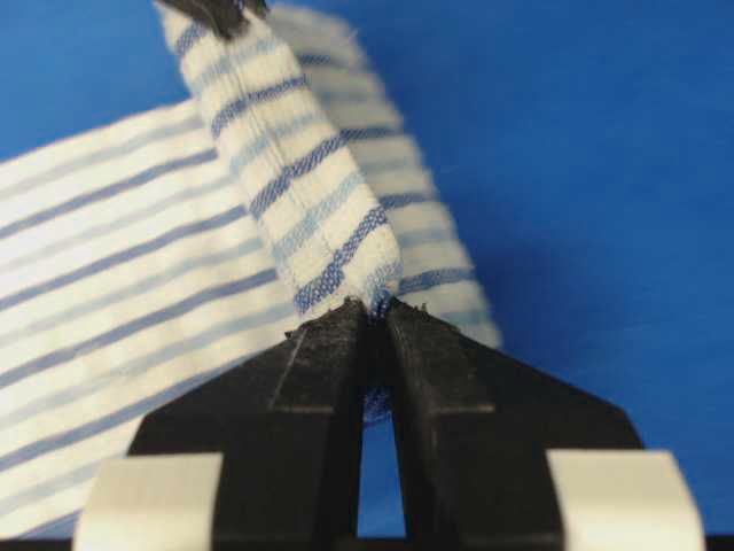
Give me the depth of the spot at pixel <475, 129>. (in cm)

28.2

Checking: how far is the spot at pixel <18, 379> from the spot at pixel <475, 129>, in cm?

18.3

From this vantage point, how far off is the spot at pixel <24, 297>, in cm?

25.3

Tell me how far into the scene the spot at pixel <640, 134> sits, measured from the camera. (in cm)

27.9

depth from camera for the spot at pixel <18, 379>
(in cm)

24.2

